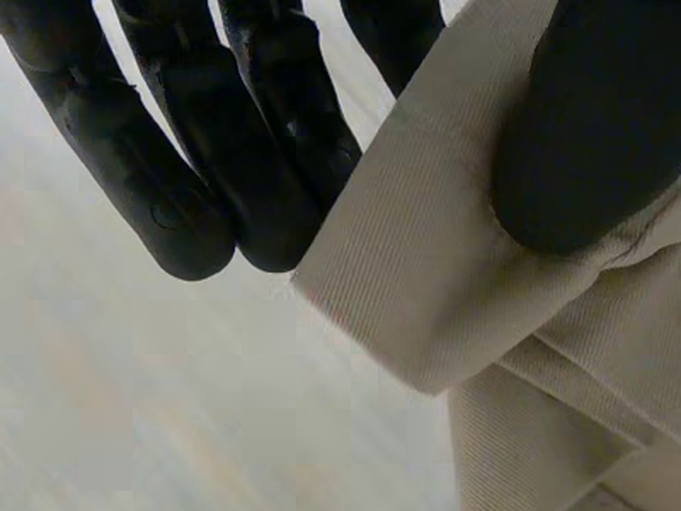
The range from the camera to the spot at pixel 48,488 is 55.0 cm.
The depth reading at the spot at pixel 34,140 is 61.2 cm.
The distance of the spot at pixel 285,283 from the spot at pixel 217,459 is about 15.7 cm.
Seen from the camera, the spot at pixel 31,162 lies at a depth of 60.8 cm.
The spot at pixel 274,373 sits 56.1 cm from the camera.
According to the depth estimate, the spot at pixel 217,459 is 54.8 cm from the camera.
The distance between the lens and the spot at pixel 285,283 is 57.7 cm.
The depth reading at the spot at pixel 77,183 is 60.2 cm.
